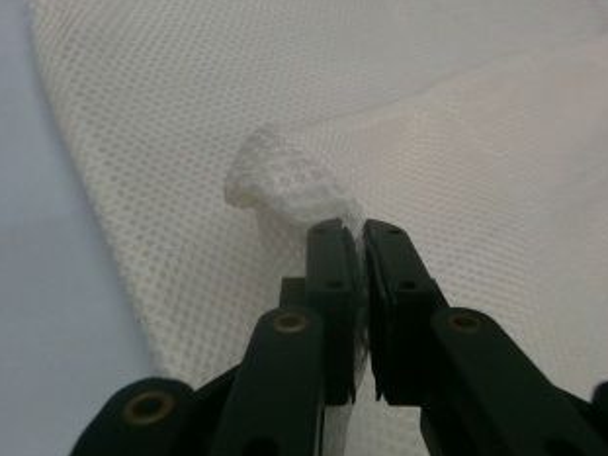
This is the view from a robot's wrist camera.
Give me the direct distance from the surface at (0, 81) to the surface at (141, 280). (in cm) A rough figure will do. approximately 10cm
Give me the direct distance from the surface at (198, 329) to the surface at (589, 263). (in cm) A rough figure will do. approximately 20cm
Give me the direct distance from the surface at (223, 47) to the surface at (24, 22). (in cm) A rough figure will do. approximately 9cm
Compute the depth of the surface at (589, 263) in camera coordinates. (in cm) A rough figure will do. approximately 22cm
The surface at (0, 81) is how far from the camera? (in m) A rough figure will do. approximately 0.17m
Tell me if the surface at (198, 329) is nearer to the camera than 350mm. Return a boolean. true
